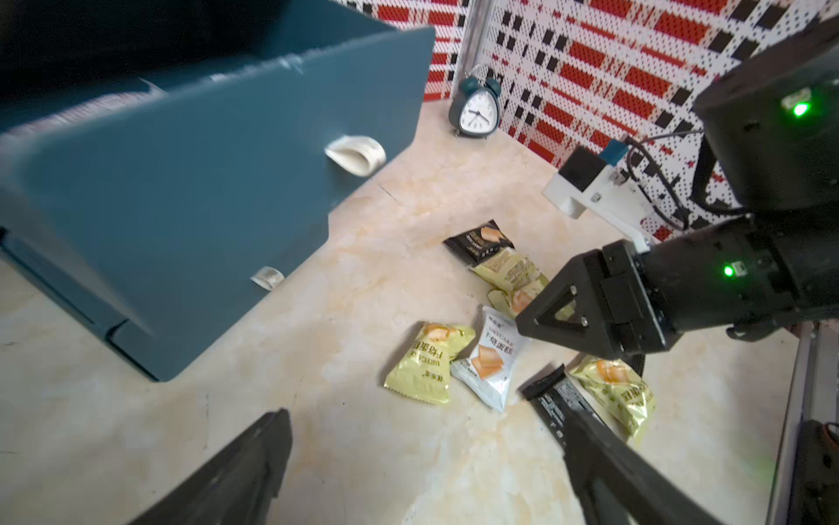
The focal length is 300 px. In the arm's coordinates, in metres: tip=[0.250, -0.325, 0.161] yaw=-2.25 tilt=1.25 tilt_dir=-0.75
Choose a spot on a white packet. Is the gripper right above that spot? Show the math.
White packet: at (485, 370)
Going straight down, the gripper lands at: (381, 503)
Offset right in the picture ≈ 0.081 m
Offset up in the picture ≈ 0.086 m
Picture right, in the arm's axes = (cos(yaw), sin(yaw)) = (cos(-2.25), sin(-2.25)) = (-0.628, -0.778)
Picture up, in the arm's axes = (-sin(yaw), cos(yaw)) = (0.778, -0.628)
Move = offset right · picture right + offset up · picture up = 0.081 · (-0.628, -0.778) + 0.086 · (0.778, -0.628) = (0.016, -0.117) m
Goal = tip + move = (0.250, -0.325) + (0.016, -0.117) = (0.266, -0.442) m
Length of the move = √(0.016² + (-0.117)²) = 0.118 m
Lined up (within 0.02 m)? 0.118 ≥ 0.02, so no
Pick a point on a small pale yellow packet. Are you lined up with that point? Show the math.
Small pale yellow packet: at (421, 378)
Going straight down, the gripper lands at: (381, 503)
Offset right in the picture ≈ 0.024 m
Offset up in the picture ≈ 0.075 m
Picture right, in the arm's axes = (cos(yaw), sin(yaw)) = (cos(-2.25), sin(-2.25)) = (-0.628, -0.778)
Picture up, in the arm's axes = (-sin(yaw), cos(yaw)) = (0.778, -0.628)
Move = offset right · picture right + offset up · picture up = 0.024 · (-0.628, -0.778) + 0.075 · (0.778, -0.628) = (0.043, -0.066) m
Goal = tip + move = (0.250, -0.325) + (0.043, -0.066) = (0.293, -0.391) m
Length of the move = √(0.043² + (-0.066)²) = 0.079 m
Lined up (within 0.02 m)? 0.079 ≥ 0.02, so no
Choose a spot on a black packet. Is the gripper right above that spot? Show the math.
Black packet: at (479, 243)
Going straight down, the gripper lands at: (381, 503)
Offset right in the picture ≈ 0.096 m
Offset up in the picture ≈ 0.238 m
Picture right, in the arm's axes = (cos(yaw), sin(yaw)) = (cos(-2.25), sin(-2.25)) = (-0.628, -0.778)
Picture up, in the arm's axes = (-sin(yaw), cos(yaw)) = (0.778, -0.628)
Move = offset right · picture right + offset up · picture up = 0.096 · (-0.628, -0.778) + 0.238 · (0.778, -0.628) = (0.125, -0.224) m
Goal = tip + move = (0.250, -0.325) + (0.125, -0.224) = (0.375, -0.549) m
Length of the move = √(0.125² + (-0.224)²) = 0.257 m
Lined up (within 0.02 m)? 0.257 ≥ 0.02, so no
